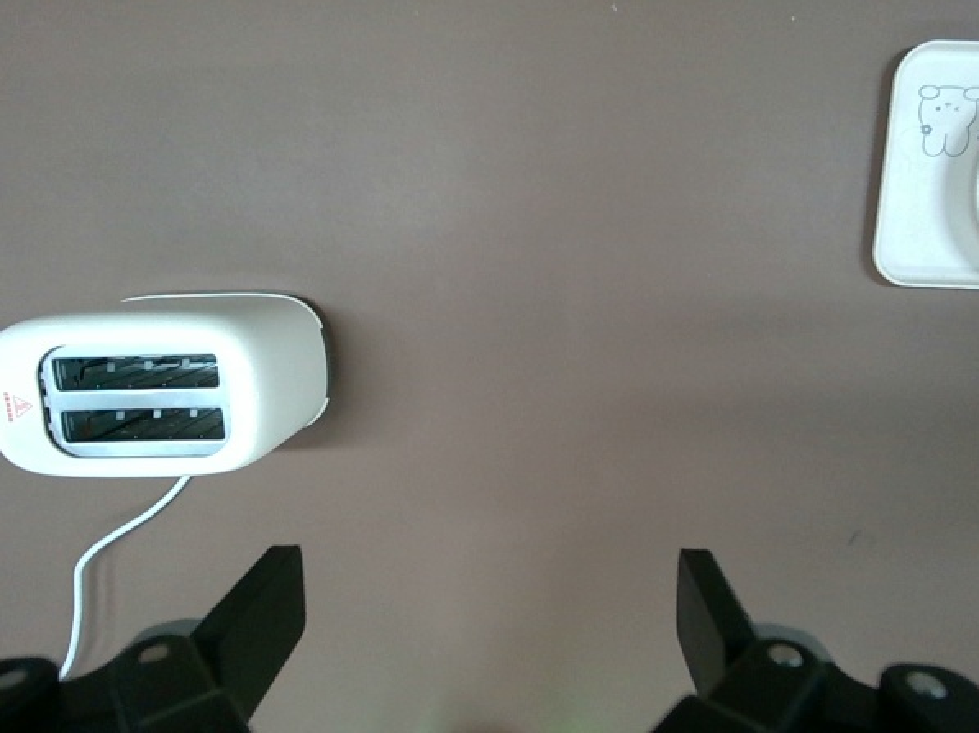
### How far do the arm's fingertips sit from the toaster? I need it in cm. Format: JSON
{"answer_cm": 44.0}

